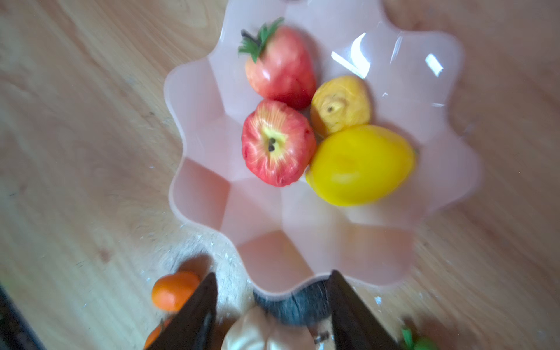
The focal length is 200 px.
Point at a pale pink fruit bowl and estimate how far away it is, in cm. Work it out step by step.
Position in the image: (296, 237)
Endpoints: (183, 150), (459, 137)
Apparent size = √((459 - 183)² + (150 - 137)²) = 276 px
Real size ≈ 23.9 cm
Distance from the camera = focal length × real size / apparent size = 200 × 23.9 / 276 = 17.3 cm
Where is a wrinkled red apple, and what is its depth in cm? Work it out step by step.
Position in the image: (277, 136)
Endpoints: (256, 175), (296, 110)
Apparent size = √((296 - 256)² + (175 - 110)²) = 76 px
Real size ≈ 5.8 cm
Distance from the camera = focal length × real size / apparent size = 200 × 5.8 / 76 = 15.3 cm
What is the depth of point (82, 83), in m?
0.251
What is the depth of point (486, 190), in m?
0.212
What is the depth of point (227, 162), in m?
0.204
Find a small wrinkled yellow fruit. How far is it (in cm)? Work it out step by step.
Position in the image: (341, 110)
Endpoints: (310, 113), (368, 95)
Apparent size = √((368 - 310)² + (113 - 95)²) = 61 px
Real size ≈ 5.3 cm
Distance from the camera = focal length × real size / apparent size = 200 × 5.3 / 61 = 17.4 cm
